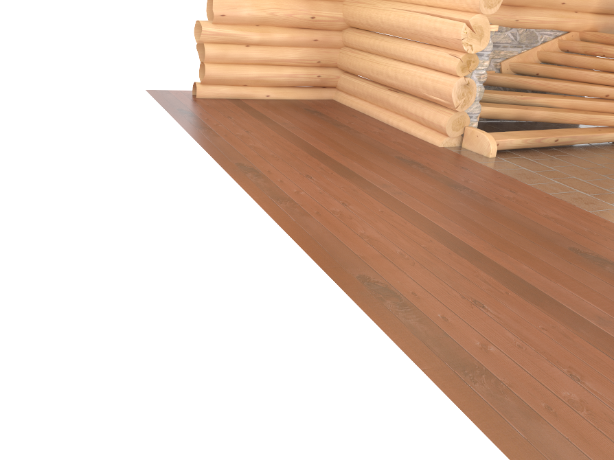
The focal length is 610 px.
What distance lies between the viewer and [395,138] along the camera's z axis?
26.1 feet

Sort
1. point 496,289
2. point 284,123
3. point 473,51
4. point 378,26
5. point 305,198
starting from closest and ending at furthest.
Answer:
point 496,289 → point 305,198 → point 473,51 → point 284,123 → point 378,26

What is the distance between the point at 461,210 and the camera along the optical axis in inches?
217

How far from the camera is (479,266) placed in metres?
4.41

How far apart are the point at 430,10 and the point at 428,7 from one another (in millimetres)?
140

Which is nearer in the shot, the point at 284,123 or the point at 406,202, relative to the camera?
the point at 406,202

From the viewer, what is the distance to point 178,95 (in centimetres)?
947

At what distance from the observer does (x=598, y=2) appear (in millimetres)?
9331

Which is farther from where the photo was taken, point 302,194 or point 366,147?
point 366,147

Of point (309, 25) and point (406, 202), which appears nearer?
point (406, 202)

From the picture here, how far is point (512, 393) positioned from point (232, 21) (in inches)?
296

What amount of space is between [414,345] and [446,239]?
5.46 feet

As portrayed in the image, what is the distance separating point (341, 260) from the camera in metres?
4.30

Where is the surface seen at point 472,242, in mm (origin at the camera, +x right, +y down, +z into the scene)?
(1309, 100, 4816)

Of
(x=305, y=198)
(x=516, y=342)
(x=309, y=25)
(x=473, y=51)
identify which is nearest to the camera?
(x=516, y=342)

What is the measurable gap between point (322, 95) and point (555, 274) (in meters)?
6.49

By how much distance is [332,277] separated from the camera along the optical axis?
13.3 ft

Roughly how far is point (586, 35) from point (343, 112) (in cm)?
402

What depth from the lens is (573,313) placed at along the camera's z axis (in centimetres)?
385

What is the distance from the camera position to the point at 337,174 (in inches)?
246

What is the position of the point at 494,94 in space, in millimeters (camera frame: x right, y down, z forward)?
(2639, -1905, 8516)

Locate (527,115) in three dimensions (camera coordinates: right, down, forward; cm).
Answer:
(299, -156, 820)

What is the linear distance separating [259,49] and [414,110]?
110 inches
